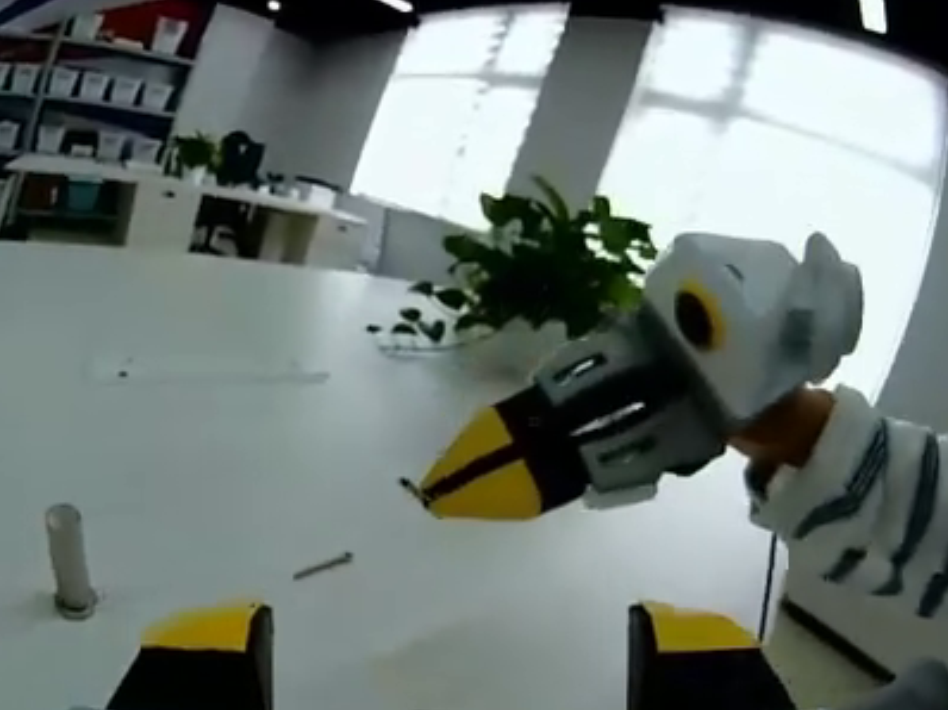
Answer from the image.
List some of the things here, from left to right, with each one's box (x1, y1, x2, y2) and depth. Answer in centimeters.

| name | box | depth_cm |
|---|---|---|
| metal cylinder | [45, 503, 98, 619] | 19.6 |
| white storage bin | [79, 71, 110, 102] | 310.6 |
| white storage bin | [95, 131, 129, 162] | 355.5 |
| white storage bin | [110, 76, 143, 107] | 336.7 |
| white storage bin | [152, 17, 188, 55] | 332.7 |
| green potted plant | [169, 131, 219, 183] | 268.4 |
| green potted plant | [369, 176, 657, 369] | 83.8 |

